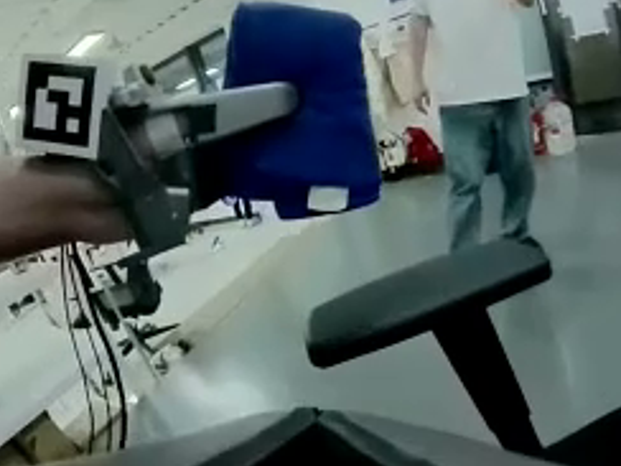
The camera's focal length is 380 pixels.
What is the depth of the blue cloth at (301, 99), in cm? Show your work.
True size: about 15.2 cm
Opposite edges: (299, 10), (304, 216)
Apparent size = sqrt((304 - 299)^2 + (216 - 10)^2) = 206 px
Distance from the camera = focal length * true size / apparent size = 380 * 15.2 / 206 = 28.0 cm
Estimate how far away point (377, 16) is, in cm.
336.4
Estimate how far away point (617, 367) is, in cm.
100.5
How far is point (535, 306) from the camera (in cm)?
142.7
